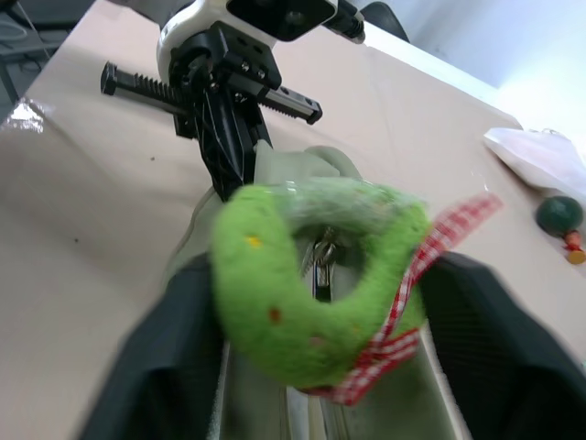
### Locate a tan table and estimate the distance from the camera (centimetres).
column 81, row 183, 25.9 cm

